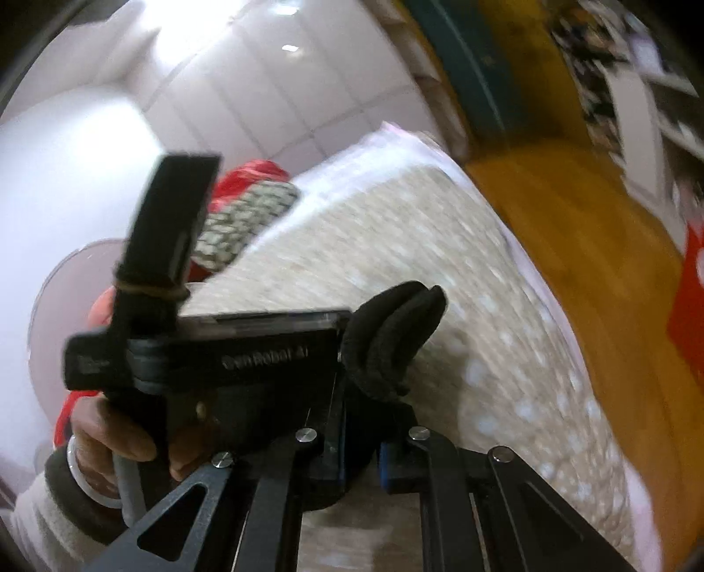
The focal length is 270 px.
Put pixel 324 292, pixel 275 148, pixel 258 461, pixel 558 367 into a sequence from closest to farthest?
pixel 258 461
pixel 558 367
pixel 324 292
pixel 275 148

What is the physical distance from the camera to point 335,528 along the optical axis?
0.132 metres

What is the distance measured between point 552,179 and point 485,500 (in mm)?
1890

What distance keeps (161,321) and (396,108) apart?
212.6 cm

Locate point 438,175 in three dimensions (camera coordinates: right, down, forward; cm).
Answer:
(16.9, -27.1, 47.1)

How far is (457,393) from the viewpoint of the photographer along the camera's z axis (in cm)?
16.3

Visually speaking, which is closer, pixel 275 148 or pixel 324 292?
pixel 324 292

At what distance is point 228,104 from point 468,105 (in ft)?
7.635

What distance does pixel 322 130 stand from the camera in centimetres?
172.2

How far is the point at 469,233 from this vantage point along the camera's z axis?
283 millimetres

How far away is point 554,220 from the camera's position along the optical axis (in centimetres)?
99.5

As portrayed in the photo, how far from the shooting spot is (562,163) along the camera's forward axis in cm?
127.3

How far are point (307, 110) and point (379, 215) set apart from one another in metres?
1.865

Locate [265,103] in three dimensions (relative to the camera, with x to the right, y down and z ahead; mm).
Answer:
(-685, -1625, 1566)

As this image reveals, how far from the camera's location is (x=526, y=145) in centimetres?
172.1

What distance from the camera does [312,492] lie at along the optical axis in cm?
6.8

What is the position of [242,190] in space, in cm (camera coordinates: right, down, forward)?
(-52.0, -56.7, 110.3)

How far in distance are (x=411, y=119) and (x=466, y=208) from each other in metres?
1.848

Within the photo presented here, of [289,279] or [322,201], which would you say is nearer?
[289,279]

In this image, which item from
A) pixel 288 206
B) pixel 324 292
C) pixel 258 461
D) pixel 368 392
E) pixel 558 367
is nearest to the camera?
pixel 258 461

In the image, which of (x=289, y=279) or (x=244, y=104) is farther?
(x=244, y=104)

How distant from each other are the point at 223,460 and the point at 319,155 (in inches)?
87.48

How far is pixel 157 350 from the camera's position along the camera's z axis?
0.074m
